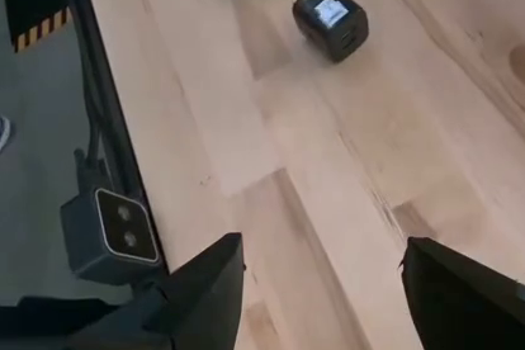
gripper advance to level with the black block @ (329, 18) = 16.7 centimeters.
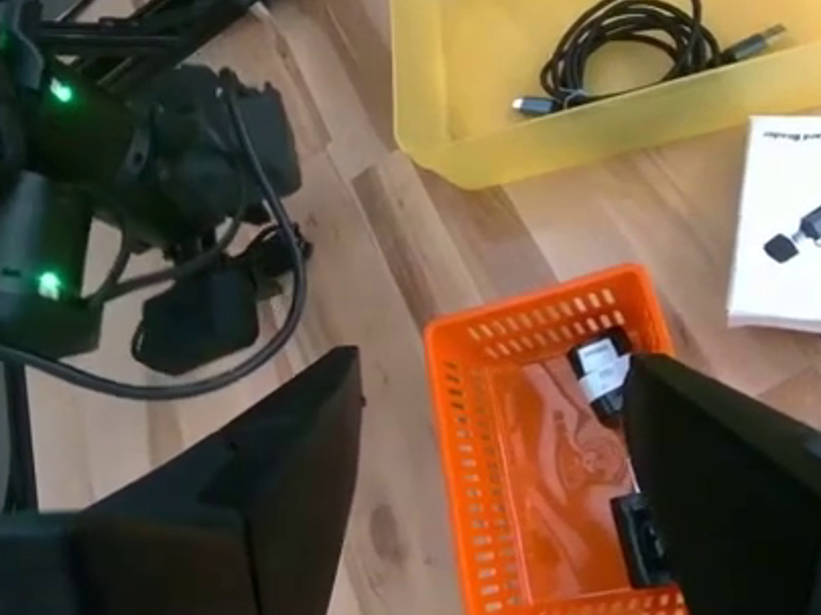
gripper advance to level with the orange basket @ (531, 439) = 19.1 centimeters.
